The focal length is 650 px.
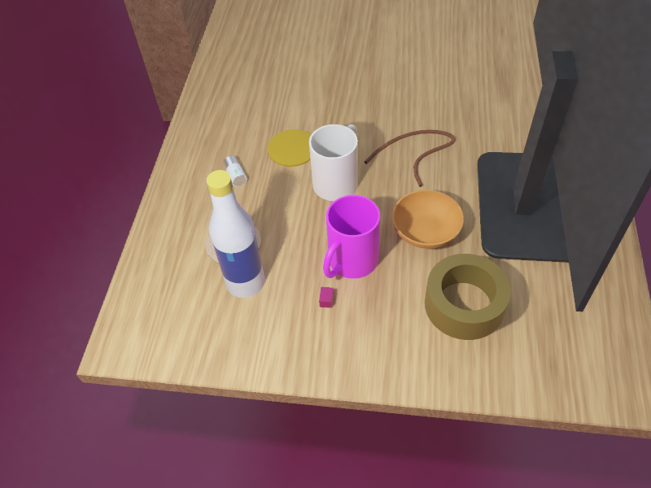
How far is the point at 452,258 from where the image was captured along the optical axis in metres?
0.942

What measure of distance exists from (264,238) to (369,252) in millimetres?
187

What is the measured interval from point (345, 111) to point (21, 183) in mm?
1377

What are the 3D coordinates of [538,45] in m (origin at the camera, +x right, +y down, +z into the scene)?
(0.344, -0.320, 1.054)

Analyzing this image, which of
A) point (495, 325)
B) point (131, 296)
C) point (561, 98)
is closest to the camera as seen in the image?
point (561, 98)

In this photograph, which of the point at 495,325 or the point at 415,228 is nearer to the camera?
the point at 495,325

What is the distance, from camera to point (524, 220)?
102.5 cm

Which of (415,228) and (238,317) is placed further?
(415,228)

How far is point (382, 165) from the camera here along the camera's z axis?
112.1cm

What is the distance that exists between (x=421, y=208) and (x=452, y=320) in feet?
0.751

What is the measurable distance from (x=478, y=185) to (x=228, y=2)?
2.378ft

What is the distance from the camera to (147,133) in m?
2.234

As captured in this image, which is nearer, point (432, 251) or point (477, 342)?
point (477, 342)

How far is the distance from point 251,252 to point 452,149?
439mm

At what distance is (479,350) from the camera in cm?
90.6

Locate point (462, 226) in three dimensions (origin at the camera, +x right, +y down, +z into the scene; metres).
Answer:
(0.218, -0.028, 1.036)

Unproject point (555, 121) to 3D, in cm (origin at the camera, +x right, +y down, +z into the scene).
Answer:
(30.7, -16.4, 87.1)

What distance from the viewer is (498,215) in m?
1.032

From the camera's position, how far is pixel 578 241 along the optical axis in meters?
0.776

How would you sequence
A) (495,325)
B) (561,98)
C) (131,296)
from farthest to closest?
(131,296), (495,325), (561,98)

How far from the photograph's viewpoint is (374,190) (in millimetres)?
1088

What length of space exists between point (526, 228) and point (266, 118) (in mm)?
507

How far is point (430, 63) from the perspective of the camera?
1.276 m
